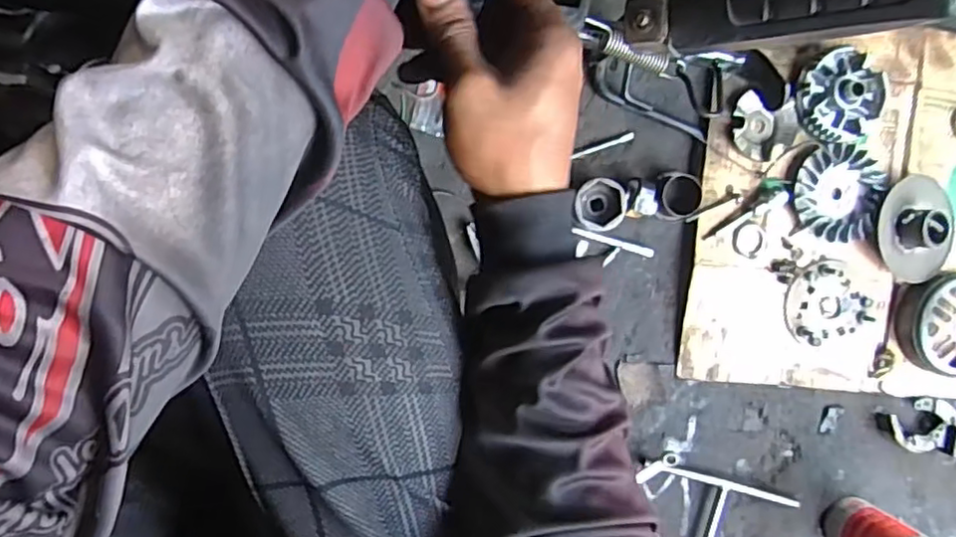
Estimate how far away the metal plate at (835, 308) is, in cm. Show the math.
Edge pixels: (793, 338), (869, 297)
Actual size ≈ 9.7 cm
Size in pixels = √((869 − 793)² + (338 − 297)²) = 86 px
Focal length ≈ 640 px
Distance = focal length × actual size ÷ size in pixels = 640 × 9.7 ÷ 86 = 72.2 cm
